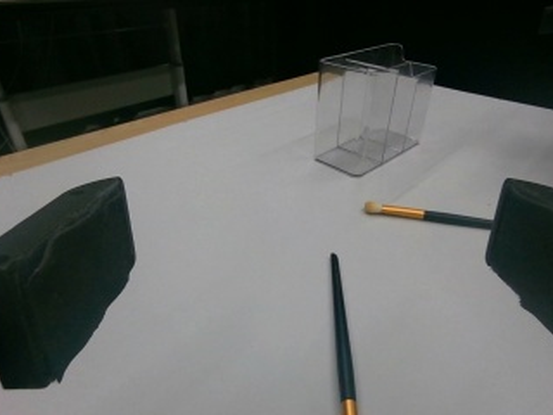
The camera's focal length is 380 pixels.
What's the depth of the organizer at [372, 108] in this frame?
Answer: 33.3 centimeters.
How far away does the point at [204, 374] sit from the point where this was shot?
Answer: 19.3 centimeters.
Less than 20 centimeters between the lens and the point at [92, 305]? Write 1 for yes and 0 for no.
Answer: 1
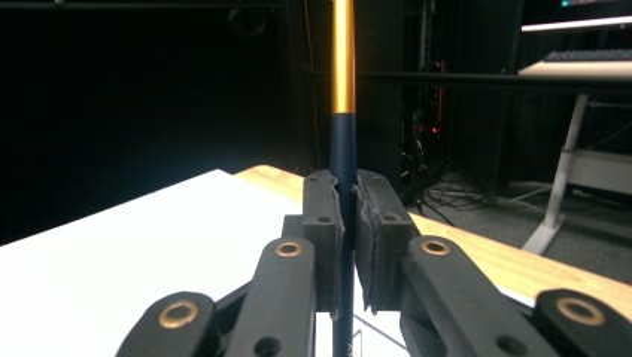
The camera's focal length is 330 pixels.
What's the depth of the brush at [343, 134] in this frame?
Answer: 9.7 centimeters.
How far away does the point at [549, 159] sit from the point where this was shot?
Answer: 169.7 centimeters.
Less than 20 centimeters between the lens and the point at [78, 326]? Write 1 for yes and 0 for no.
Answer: 0
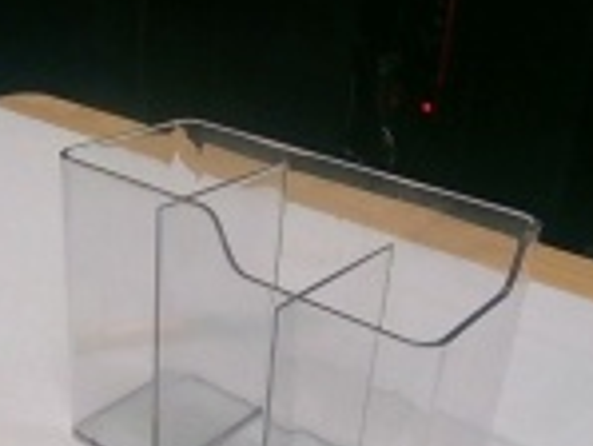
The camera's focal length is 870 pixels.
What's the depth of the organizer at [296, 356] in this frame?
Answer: 21.7 centimeters.
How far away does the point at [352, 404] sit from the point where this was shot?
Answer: 21.1 centimeters.
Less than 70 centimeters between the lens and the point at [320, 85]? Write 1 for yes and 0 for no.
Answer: 0
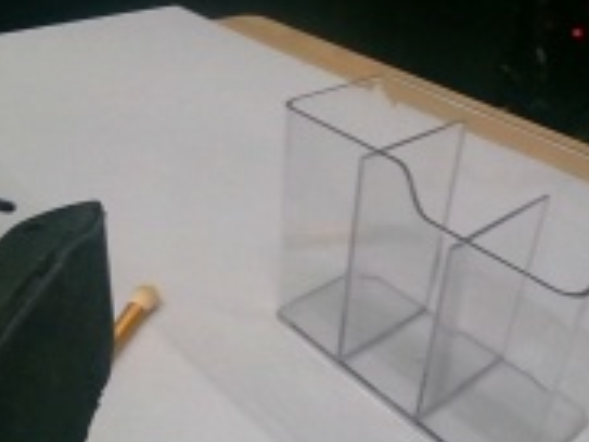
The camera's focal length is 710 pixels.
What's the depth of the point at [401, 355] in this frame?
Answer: 26.0 centimeters.
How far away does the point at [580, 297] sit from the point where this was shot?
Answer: 19.7 centimeters.
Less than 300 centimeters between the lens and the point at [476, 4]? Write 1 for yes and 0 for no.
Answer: 1
